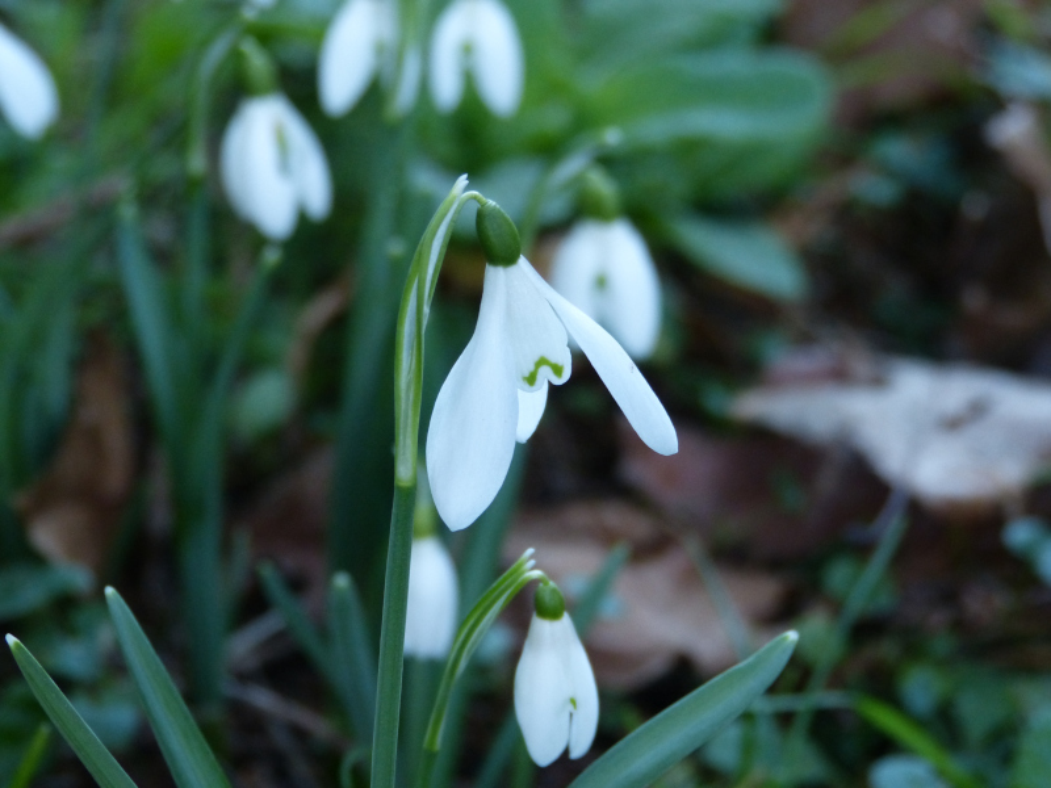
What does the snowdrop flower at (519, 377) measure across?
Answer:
2.2 centimetres
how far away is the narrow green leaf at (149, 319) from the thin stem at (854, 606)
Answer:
9.4 centimetres
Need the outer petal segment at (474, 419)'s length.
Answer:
2.2 centimetres
